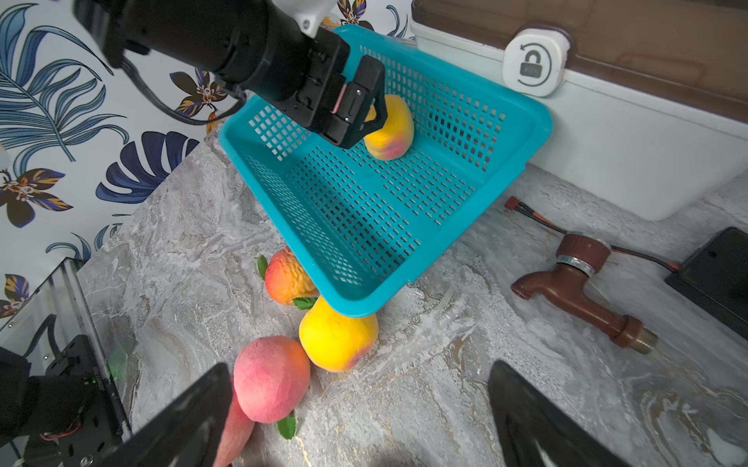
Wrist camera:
Determine if the end effector, advanced 7cm along its pointing direction, would still be short of the wrinkled orange peach at 289,284.
Options: Yes | No
Yes
How much does the wrist need to advance for the fingertips to be even with the brown tap?
Options: 15.0cm | 23.5cm
15.0cm
In image terms, is the wrinkled orange peach at 289,284 left of the end effector?
Options: Yes | No
Yes
